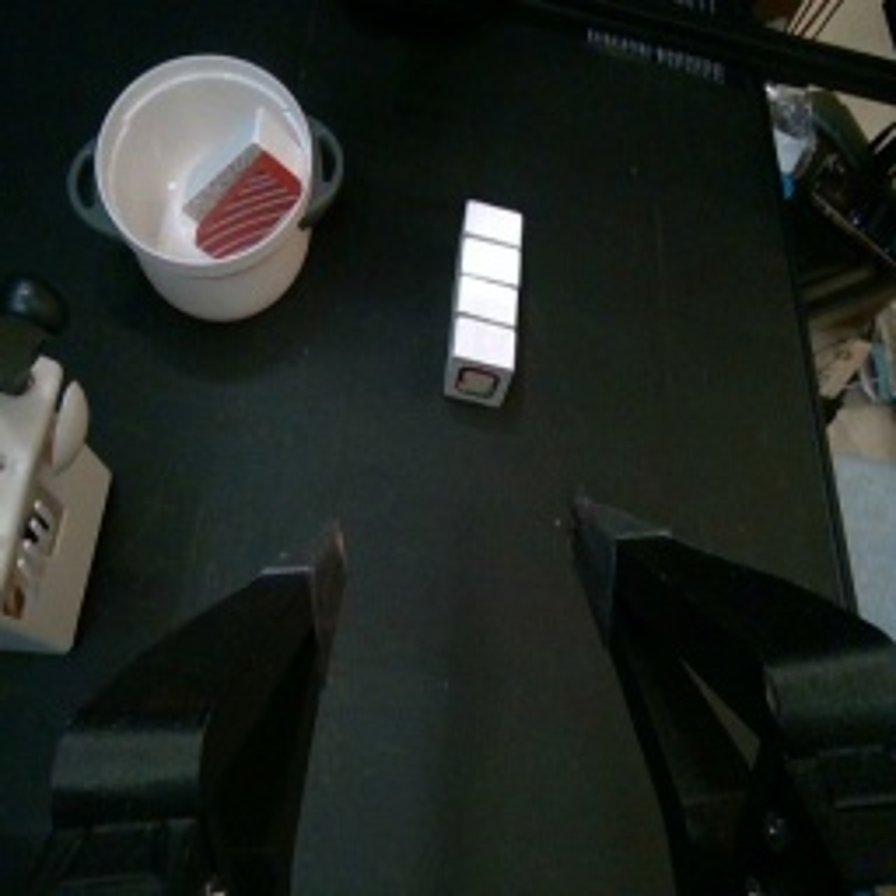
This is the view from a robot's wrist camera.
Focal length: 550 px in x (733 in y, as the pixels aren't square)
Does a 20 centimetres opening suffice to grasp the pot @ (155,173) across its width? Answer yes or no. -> Yes.
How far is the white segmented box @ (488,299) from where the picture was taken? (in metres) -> Roughly 0.324 metres.
